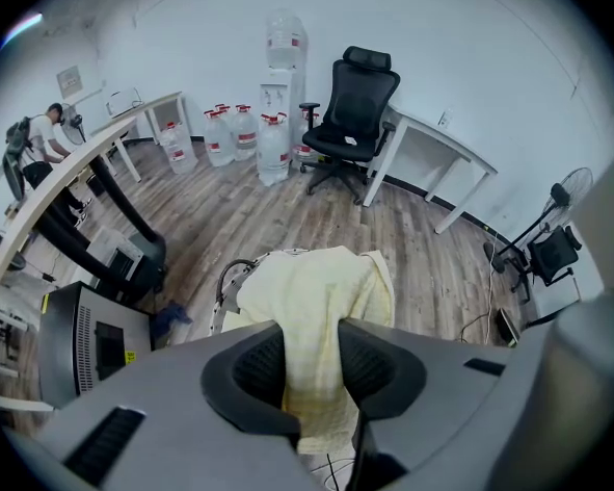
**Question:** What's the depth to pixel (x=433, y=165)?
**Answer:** About 1.32 m

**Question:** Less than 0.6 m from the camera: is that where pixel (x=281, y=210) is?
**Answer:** No

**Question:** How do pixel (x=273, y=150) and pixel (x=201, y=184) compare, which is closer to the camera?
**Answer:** Pixel (x=273, y=150)

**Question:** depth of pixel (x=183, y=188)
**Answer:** About 1.35 m

